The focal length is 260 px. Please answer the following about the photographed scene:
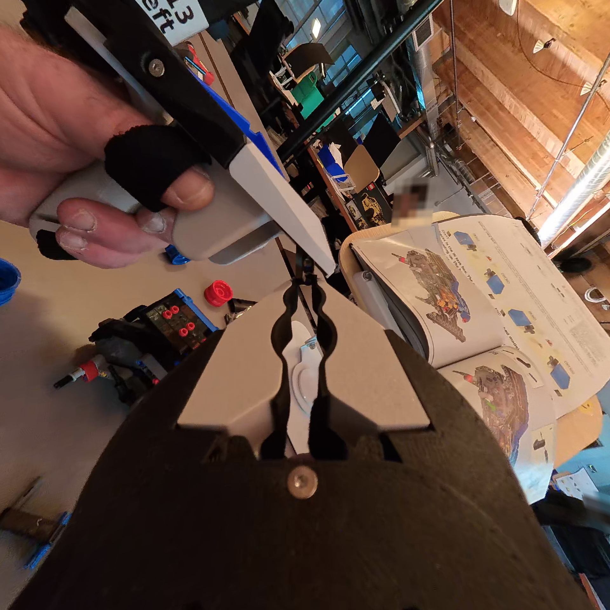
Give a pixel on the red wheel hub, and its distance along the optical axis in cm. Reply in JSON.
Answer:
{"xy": [218, 293], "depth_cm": 32.8}

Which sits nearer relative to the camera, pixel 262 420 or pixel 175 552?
pixel 175 552

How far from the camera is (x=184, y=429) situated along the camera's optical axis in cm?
6.2

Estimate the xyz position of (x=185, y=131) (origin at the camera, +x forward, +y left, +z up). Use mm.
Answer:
(102, 48, 69)

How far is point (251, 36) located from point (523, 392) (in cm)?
298.7

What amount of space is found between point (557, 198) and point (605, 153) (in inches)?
90.85

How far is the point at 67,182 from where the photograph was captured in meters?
0.13

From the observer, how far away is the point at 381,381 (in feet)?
0.25

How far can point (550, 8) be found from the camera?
261.8 centimetres

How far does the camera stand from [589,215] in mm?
3470

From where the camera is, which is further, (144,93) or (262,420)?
(144,93)

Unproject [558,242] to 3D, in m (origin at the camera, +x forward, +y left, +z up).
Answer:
(4.291, -4.243, 1.041)

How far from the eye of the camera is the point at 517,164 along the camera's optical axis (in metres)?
4.63

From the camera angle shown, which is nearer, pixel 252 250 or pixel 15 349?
pixel 252 250

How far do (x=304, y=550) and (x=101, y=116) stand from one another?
148 mm

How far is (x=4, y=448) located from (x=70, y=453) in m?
0.03

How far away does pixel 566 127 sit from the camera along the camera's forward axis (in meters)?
3.42

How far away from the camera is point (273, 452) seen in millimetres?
279
